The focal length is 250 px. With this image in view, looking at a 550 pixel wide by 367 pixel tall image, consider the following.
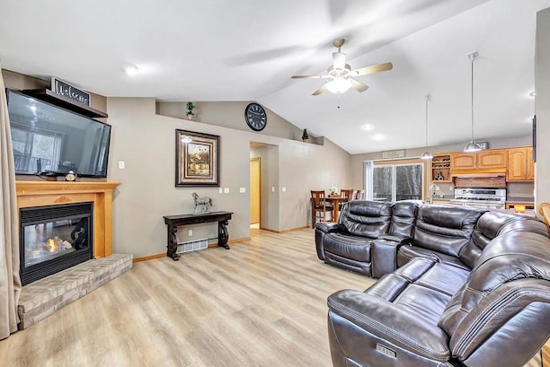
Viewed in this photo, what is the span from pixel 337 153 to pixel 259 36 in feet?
19.0

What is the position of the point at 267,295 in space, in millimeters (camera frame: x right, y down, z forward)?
(-86, 1251, 2762)

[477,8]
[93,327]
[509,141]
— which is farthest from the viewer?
[509,141]

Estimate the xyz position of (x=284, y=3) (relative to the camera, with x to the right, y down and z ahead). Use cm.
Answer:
(8, -155, 217)

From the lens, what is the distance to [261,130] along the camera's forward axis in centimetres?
609

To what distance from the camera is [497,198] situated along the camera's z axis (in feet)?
19.8

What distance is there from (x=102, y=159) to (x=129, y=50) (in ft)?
5.84

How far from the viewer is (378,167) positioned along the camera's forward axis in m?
8.28

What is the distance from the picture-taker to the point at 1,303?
6.45ft

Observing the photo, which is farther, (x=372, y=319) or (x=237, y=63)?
(x=237, y=63)

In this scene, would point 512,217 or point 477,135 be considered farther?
point 477,135

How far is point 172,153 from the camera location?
14.4ft

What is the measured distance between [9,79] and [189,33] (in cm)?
216

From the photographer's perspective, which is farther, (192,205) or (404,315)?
(192,205)

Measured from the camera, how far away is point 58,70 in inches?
110

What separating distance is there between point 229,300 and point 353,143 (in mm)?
6209

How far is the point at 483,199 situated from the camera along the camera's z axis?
6236 millimetres

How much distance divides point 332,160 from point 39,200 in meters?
6.72

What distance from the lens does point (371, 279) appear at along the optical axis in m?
3.28

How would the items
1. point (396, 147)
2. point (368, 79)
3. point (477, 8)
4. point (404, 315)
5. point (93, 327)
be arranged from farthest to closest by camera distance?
1. point (396, 147)
2. point (368, 79)
3. point (477, 8)
4. point (93, 327)
5. point (404, 315)

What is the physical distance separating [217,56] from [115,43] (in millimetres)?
1040

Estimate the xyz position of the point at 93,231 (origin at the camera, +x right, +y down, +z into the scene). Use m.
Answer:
(-2.59, 0.68, 3.52)

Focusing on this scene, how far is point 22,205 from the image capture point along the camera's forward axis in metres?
2.60
